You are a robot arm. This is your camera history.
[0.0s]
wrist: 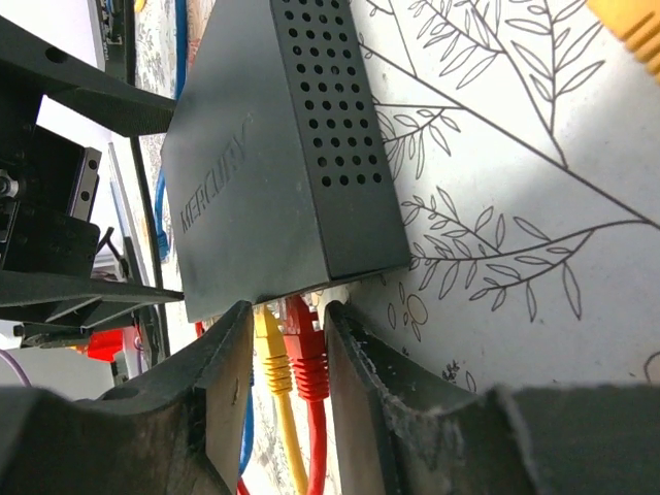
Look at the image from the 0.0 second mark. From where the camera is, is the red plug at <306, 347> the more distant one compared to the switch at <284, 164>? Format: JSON {"answer": true}
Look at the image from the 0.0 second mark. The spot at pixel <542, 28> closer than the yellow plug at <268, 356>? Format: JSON {"answer": true}
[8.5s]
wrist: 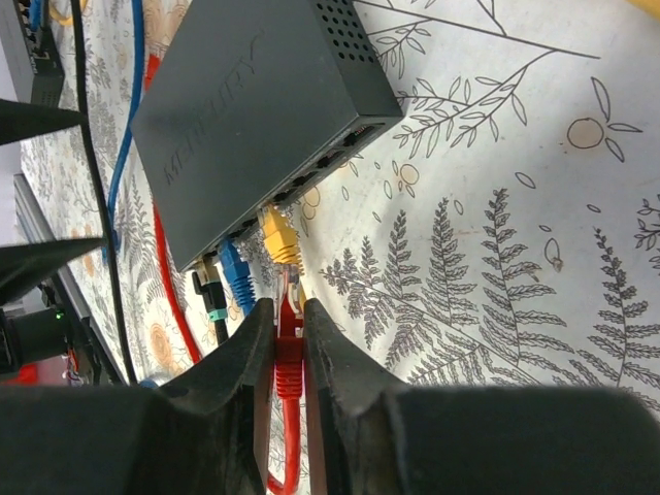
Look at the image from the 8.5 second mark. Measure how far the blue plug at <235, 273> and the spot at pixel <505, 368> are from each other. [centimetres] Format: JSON {"answer_cm": 13.3}
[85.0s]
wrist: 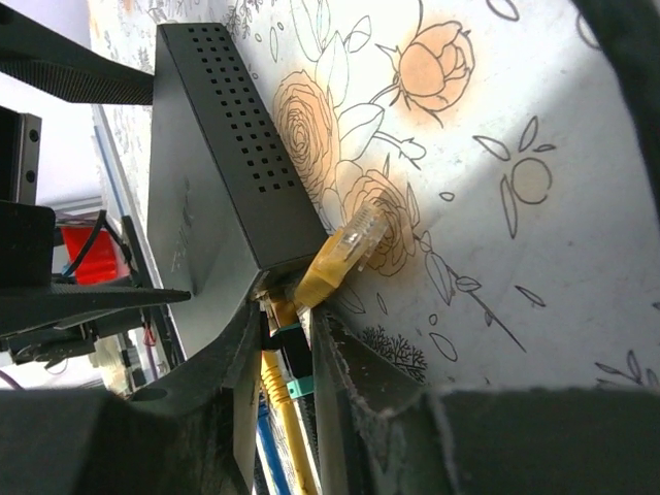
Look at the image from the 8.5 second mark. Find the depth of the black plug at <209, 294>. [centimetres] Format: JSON {"answer_cm": 24.6}
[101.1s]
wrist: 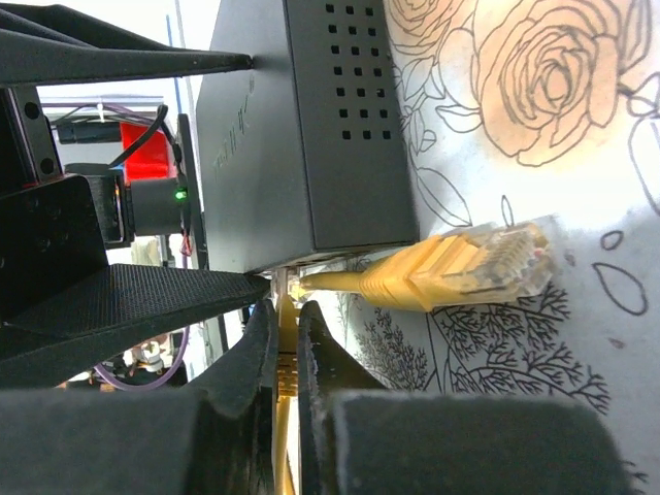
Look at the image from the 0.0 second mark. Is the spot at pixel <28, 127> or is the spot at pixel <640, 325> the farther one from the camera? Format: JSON {"answer": "spot at pixel <28, 127>"}
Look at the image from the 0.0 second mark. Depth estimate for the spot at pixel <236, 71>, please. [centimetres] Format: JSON {"answer_cm": 13.6}
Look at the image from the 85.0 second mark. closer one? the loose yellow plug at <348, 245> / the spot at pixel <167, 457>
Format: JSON {"answer": "spot at pixel <167, 457>"}
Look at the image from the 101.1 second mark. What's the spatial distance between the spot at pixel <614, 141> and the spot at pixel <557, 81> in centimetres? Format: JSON {"answer_cm": 1.3}
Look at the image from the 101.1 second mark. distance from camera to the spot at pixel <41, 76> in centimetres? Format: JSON {"answer_cm": 10.1}
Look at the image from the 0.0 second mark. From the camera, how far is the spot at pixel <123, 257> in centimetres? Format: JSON {"answer_cm": 65.4}
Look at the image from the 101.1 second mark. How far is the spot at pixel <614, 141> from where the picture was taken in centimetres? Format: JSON {"answer_cm": 6.2}
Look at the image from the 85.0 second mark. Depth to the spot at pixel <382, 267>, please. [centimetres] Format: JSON {"answer_cm": 11.8}
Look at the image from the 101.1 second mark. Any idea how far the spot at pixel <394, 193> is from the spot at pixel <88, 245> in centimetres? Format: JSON {"answer_cm": 12.9}
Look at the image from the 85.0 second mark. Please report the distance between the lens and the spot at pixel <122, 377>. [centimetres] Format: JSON {"answer_cm": 204.9}
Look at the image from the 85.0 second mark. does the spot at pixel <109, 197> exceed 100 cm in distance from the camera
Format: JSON {"answer": false}
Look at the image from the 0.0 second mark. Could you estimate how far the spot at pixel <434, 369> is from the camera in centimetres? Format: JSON {"answer_cm": 11.5}
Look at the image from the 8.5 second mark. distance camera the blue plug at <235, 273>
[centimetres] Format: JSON {"answer_cm": 22.6}
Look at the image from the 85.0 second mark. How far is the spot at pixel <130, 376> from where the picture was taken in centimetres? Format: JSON {"answer_cm": 201.8}
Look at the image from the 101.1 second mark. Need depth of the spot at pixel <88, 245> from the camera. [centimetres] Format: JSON {"answer_cm": 16.9}
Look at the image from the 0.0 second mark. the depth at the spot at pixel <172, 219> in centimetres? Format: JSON {"answer_cm": 23.7}
